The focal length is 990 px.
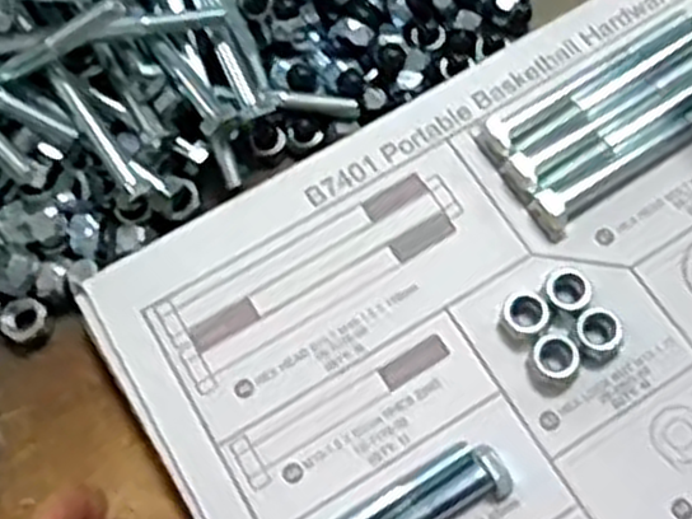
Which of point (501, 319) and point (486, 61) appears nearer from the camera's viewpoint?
point (501, 319)

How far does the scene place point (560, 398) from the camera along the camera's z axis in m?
0.371

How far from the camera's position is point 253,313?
392mm

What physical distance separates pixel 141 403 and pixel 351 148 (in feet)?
0.436

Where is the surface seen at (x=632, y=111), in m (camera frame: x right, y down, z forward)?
(0.119, -0.061, 0.403)

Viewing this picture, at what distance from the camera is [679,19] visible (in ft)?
1.365

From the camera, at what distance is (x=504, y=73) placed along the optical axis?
16.56 inches

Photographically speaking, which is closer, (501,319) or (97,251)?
(501,319)

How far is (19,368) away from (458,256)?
0.609ft

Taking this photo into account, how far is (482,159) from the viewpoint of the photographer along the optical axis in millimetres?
408

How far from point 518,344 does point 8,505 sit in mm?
208

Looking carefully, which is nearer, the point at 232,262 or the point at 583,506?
the point at 583,506

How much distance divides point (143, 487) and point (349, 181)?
0.146 metres

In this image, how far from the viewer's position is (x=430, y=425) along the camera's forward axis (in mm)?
371

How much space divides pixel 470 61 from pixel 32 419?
0.777 feet

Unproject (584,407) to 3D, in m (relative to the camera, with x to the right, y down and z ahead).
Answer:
(0.089, 0.055, 0.370)

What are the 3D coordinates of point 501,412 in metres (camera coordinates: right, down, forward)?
(0.058, 0.057, 0.371)

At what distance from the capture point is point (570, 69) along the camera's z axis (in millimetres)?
417

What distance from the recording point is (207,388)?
14.96 inches

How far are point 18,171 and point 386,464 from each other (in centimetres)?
18.7

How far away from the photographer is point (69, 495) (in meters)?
0.328
